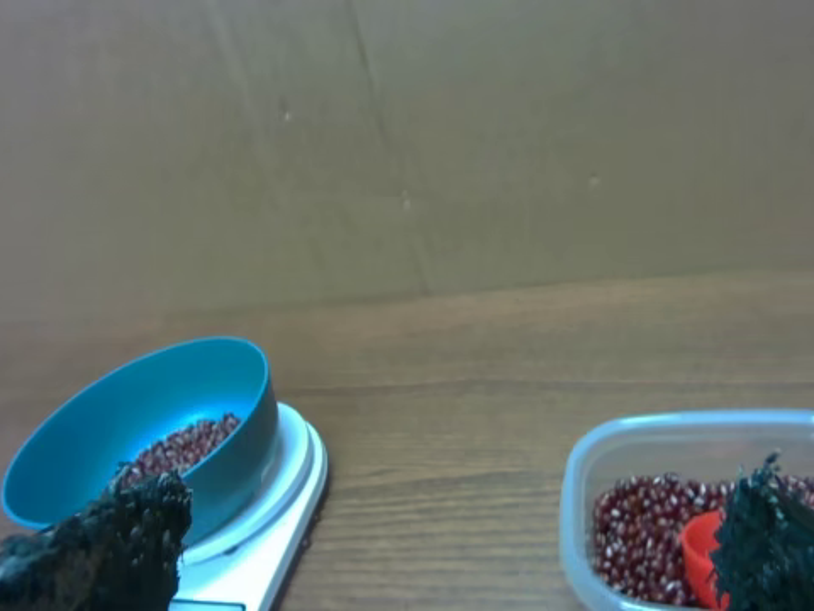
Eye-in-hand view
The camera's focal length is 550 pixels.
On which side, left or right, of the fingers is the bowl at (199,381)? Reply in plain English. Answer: To reach the bowl at (199,381), the hand has to go left.
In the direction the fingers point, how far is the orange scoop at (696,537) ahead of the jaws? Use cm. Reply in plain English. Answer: Depth-wise, along the approach, the orange scoop at (696,537) lies in front of the fingers by 12.9cm.
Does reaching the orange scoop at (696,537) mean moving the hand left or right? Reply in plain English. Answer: With respect to the fingers, the orange scoop at (696,537) is located on the right.
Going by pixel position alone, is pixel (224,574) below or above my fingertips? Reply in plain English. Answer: Pixel (224,574) appears below the fingertips in the image.
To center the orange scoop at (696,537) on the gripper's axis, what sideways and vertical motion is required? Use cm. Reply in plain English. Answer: In the gripper's own frame, pointing the fingers straight at the orange scoop at (696,537) calls for a shift of 11.7cm right and 14.8cm down.
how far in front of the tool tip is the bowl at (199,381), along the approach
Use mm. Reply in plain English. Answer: The fingertips would draw level with the bowl at (199,381) after a forward move of 299mm.
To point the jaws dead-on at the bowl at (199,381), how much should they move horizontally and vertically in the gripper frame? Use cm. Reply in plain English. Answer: To center the bowl at (199,381) on the tool axis, the gripper moves 21.0cm left and 16.7cm down.
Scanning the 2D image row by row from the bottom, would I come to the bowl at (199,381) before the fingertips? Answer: No.
